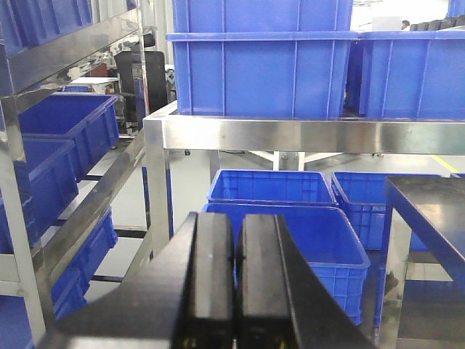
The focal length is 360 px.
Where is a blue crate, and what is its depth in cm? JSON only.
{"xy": [265, 75], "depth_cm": 67.6}
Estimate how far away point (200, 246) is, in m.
0.095
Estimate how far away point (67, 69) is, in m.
0.809
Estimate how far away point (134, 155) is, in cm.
124.6
